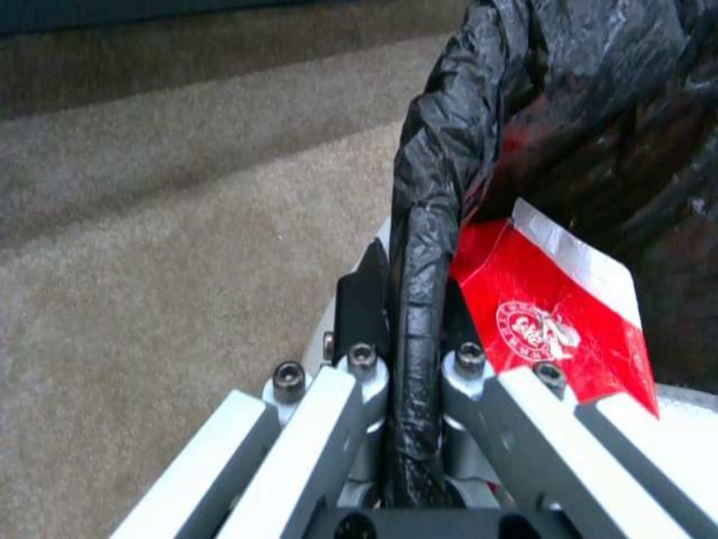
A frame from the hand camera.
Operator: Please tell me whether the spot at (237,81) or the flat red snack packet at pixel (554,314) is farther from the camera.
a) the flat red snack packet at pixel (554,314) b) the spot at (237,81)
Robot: b
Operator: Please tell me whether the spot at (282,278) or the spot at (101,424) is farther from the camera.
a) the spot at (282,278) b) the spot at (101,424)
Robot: a
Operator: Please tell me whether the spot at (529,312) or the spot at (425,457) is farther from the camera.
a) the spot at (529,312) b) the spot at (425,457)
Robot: a
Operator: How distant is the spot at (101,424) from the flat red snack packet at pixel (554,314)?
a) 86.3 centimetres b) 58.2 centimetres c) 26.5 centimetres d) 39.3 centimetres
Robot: d
